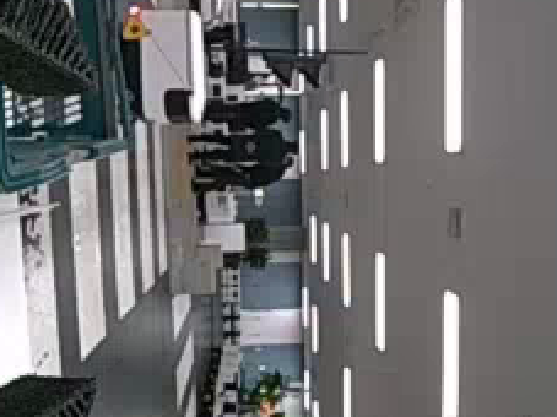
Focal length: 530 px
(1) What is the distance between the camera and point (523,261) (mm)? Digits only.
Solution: 3221
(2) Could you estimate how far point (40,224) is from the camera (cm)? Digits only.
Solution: 263.4
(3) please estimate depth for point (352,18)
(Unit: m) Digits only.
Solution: 8.055
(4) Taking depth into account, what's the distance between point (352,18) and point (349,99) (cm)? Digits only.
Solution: 118.6
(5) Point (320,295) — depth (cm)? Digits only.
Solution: 1031.4
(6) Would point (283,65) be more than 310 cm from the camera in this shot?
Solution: yes
